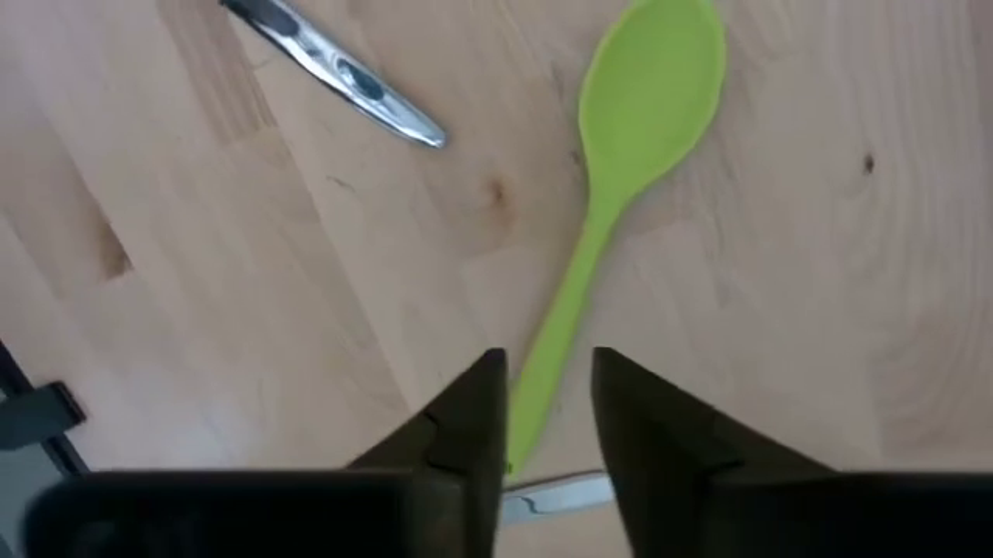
Question: Please state the horizontal and vertical adjustment that aligns the gripper's axis with the green spoon near <622, 202>.
Answer: right by 1.3 inches, up by 0.8 inches

Question: In the gripper's own coordinates, how far up or down is the knife blade near <335, 70> from its approach axis?
Answer: up by 2.5 inches

Question: Suppose you drive the end effector forward by 1.5 inches. Would you still come up short of the green spoon near <622, 202>? Return a boolean.
Answer: true

Question: What lateral correction lines the TCP up with the knife blade near <335, 70>?
Answer: left by 2.8 inches

